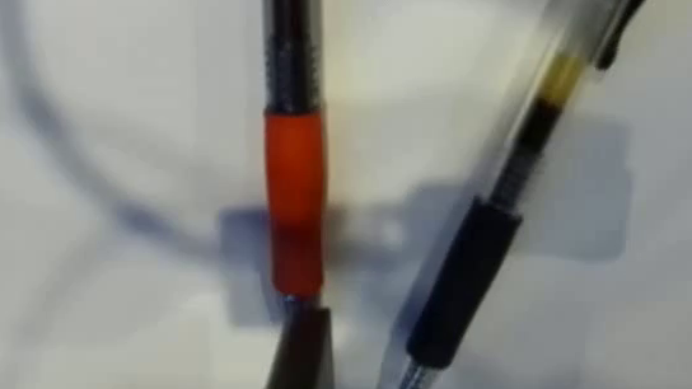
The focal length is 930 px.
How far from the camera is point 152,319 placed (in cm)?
20.0

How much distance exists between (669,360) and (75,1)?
15.1cm

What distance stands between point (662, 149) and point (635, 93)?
14mm

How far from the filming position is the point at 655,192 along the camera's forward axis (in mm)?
197

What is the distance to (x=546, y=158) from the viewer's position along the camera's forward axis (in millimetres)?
191

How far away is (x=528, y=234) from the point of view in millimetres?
199

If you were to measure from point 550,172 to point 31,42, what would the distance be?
104mm

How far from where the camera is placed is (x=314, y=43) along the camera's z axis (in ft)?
0.563

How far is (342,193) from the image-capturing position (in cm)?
19.2

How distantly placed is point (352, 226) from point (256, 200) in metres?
0.021

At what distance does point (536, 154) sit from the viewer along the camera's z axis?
184 mm

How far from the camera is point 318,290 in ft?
0.619

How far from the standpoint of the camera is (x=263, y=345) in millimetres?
205

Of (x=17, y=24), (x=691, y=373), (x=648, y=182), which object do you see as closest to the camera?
(x=17, y=24)

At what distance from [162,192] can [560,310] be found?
0.091 meters

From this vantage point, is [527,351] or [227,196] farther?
[527,351]

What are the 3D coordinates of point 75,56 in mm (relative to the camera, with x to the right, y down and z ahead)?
(-50, -25, 178)

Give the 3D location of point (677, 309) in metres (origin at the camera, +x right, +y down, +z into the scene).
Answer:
(0.076, 0.027, 0.210)

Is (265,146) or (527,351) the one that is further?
(527,351)

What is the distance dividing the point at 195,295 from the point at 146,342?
0.62 inches

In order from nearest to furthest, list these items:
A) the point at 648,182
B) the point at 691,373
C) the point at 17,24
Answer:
the point at 17,24
the point at 648,182
the point at 691,373

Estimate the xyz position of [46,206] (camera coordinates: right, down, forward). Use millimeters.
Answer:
(-59, 3, 189)

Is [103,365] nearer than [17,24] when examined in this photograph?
No
